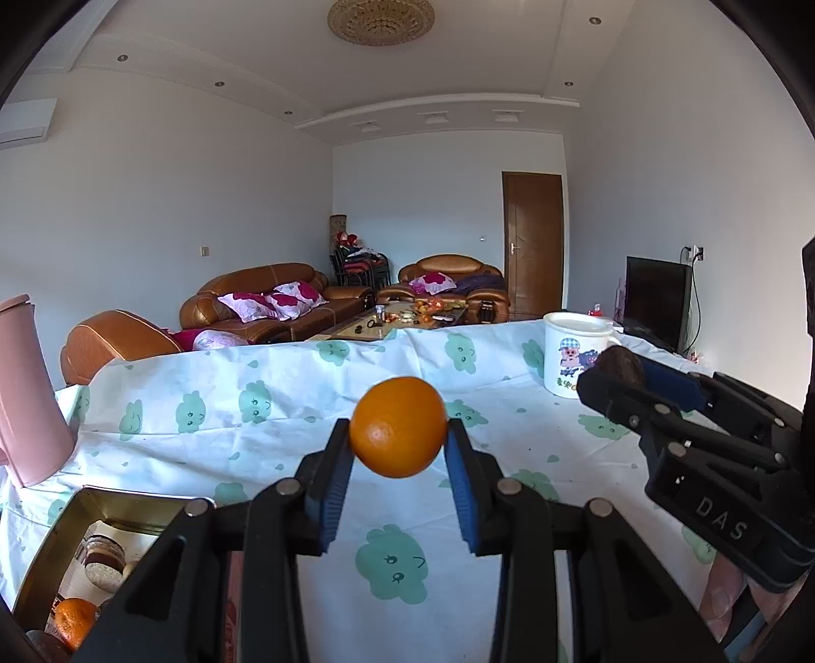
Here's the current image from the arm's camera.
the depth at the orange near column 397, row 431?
102 mm
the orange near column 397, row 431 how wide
33 mm
